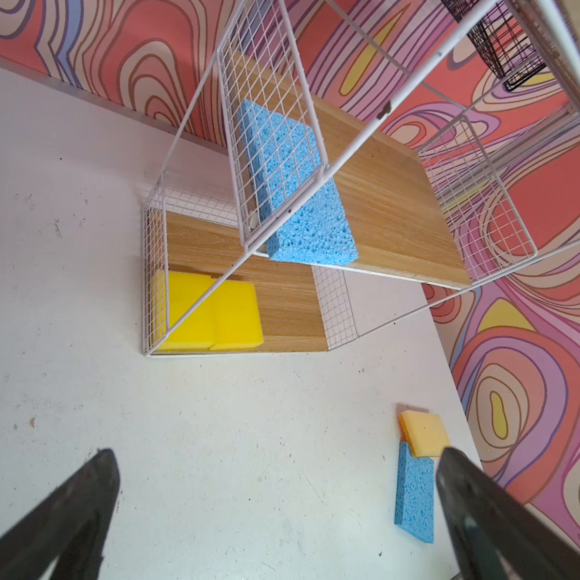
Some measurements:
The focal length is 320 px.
how far do my fingers have to go to hit the blue sponge located at (314, 238), each way
(in inches) -> Using the gripper's own axes, the move from the fingertips to the blue sponge located at (314, 238) is 1.1 in right, 0.6 in up and 6.0 in forward.
